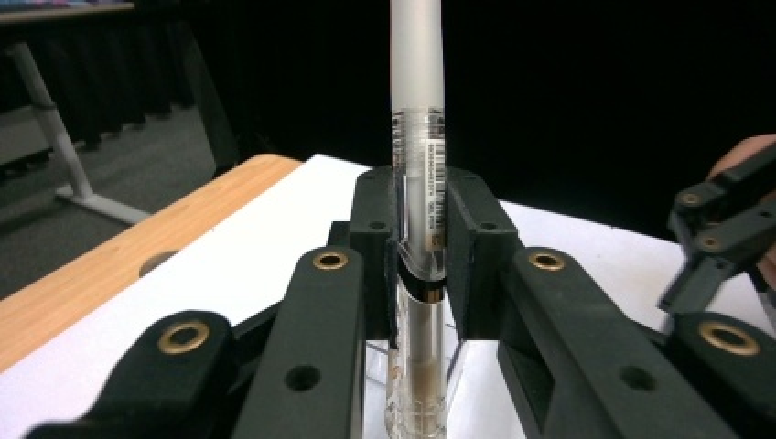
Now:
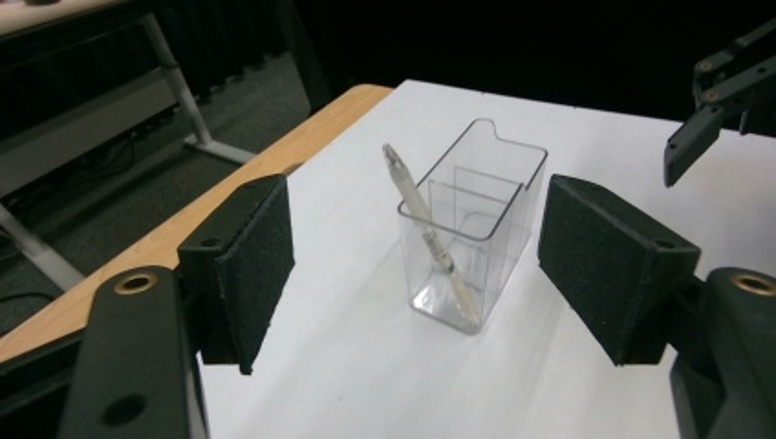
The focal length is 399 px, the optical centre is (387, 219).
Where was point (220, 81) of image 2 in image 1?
[115, 127]
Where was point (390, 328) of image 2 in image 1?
out of view
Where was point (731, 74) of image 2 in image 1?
[723, 213]
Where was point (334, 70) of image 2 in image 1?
[244, 129]
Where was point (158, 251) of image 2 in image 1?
out of view
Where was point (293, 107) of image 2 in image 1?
[198, 163]
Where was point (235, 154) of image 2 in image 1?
[122, 212]
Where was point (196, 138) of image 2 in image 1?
[72, 189]
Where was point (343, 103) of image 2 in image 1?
[240, 174]
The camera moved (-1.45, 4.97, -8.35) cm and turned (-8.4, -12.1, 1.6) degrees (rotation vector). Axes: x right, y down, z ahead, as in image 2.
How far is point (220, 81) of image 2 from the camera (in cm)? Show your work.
Same point in image 1: (115, 127)
Lens distortion: small
Corrected for the turn = (115, 127) rotated by (8.4, 12.1, -1.6) degrees = (213, 83)
Shift in x = 213 − 220 = -7 px, too small to triangulate
Estimated depth ≈ 245.2 cm
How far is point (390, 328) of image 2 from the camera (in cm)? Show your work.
Same point in image 1: out of view, so can't triangulate
Estimated depth ≈ 30.9 cm
